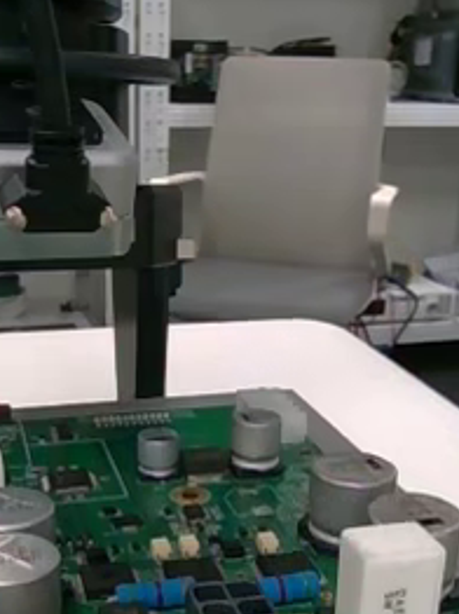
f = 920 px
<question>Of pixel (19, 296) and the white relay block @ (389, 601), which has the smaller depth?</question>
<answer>It looks like the white relay block @ (389, 601) is nearer.</answer>
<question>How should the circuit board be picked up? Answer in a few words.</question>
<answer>Gently, by its edges.</answer>
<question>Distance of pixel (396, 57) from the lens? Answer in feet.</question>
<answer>The camera is 10.4 feet from pixel (396, 57).</answer>
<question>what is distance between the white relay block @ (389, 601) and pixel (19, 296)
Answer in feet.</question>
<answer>Roughly 9.5 feet in a straight line.</answer>
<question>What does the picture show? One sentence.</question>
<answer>A green circuit board with silver capacitors and other components is in front of a white table, with a grey office chair and shelves behind it.</answer>
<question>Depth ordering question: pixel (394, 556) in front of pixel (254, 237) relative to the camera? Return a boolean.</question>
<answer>true</answer>
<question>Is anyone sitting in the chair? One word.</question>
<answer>No</answer>
